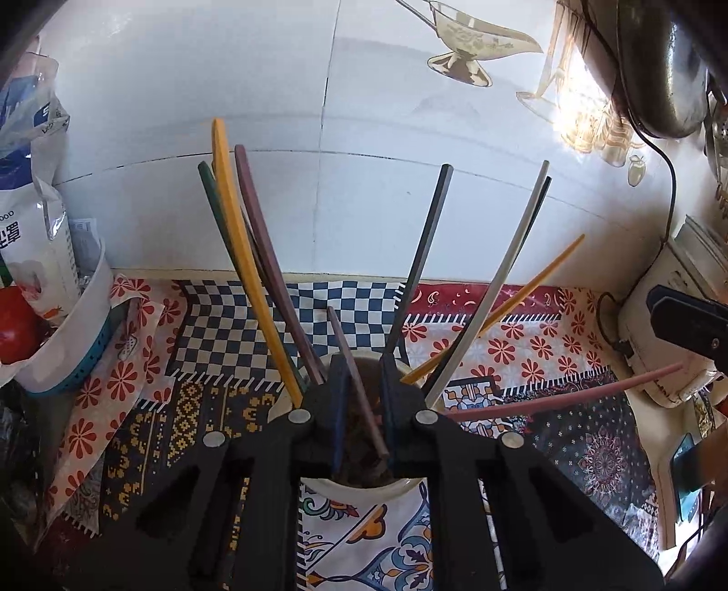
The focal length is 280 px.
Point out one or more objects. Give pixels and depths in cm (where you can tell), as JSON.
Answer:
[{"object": "round white cup", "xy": [360, 493], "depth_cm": 11.0}, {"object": "maroon chopstick", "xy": [355, 378]}]

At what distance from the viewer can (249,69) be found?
0.142m

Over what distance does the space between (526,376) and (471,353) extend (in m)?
0.077

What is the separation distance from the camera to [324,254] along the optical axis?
272mm

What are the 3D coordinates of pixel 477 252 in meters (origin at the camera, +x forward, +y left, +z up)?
(0.287, -0.124, 0.045)

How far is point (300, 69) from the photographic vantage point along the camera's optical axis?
0.492ft

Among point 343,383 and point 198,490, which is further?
point 343,383

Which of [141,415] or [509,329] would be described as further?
[509,329]

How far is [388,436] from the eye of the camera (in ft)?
0.238

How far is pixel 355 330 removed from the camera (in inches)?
11.51

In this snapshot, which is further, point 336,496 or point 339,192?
point 339,192

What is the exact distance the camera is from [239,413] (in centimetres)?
21.0

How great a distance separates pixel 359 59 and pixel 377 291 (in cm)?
22.2

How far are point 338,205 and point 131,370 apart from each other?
247 mm

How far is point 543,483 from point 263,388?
0.234 meters

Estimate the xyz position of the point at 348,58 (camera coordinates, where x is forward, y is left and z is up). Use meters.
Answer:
(0.147, 0.012, 0.167)

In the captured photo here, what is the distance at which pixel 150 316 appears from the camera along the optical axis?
0.194 m

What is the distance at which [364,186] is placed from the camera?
0.226m
